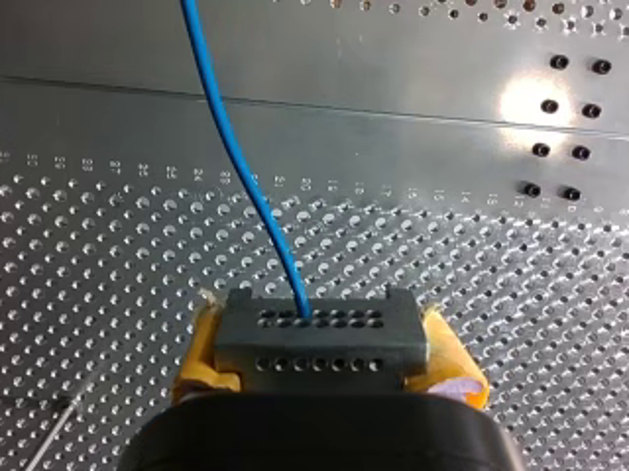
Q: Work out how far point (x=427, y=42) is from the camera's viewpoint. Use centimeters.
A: 41.1 centimeters.
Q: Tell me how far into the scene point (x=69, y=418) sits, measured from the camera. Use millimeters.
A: 494 millimeters.
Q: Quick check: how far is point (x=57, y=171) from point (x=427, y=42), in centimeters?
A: 27.9 centimeters.
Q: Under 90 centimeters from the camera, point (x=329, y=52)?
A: Yes.
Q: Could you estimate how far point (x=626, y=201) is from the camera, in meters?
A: 0.445 meters.
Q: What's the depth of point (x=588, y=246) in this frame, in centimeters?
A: 45.5 centimeters.
